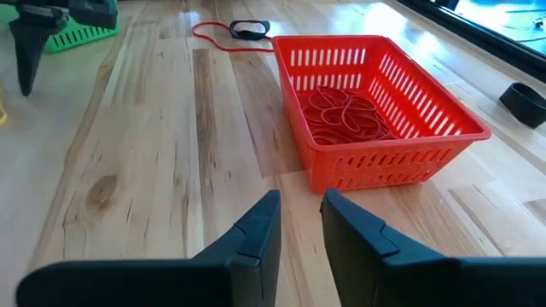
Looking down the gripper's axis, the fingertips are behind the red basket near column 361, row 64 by 7.6 in.
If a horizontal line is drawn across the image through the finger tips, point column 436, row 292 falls below it.
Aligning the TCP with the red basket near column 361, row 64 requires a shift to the right.
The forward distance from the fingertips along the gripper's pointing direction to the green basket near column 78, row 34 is 10.5 in.
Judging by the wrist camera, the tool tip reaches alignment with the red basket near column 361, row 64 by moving up.
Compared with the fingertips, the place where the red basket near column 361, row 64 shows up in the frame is higher.
